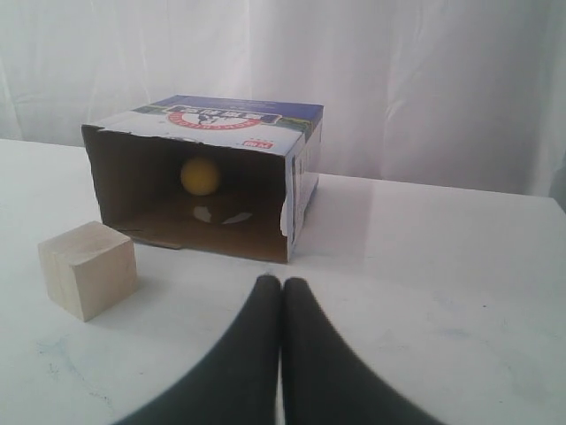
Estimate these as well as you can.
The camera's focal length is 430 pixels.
Question: fingertips to the pale wooden cube under 0.5 metres?
A) No
B) Yes
Answer: B)

